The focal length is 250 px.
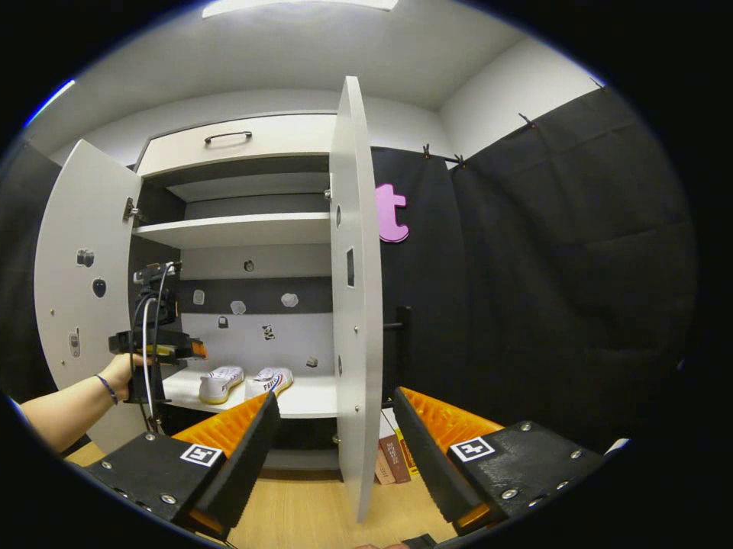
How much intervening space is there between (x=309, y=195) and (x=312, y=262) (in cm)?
24.4

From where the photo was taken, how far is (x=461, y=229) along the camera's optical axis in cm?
102.2

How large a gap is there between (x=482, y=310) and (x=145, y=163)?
51.41 inches

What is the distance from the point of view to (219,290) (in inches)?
25.36

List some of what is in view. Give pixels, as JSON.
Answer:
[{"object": "floor", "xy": [299, 511]}]

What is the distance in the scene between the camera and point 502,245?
891mm

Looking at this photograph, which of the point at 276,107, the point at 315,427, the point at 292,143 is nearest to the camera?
the point at 292,143

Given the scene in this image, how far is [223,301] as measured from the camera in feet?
2.12

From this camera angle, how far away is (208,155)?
40.2cm

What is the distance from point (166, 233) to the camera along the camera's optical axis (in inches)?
16.71

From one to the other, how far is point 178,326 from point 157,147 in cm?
61.5

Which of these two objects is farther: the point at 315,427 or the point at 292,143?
the point at 315,427

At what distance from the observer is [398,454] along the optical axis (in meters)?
0.41

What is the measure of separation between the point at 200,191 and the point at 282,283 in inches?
16.25

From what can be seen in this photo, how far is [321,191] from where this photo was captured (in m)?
0.70

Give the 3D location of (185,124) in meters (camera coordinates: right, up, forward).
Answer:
(-1.395, 1.431, 1.187)

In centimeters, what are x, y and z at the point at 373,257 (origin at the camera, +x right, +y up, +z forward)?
(0.6, 1.5, 19.3)

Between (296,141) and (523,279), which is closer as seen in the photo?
(296,141)
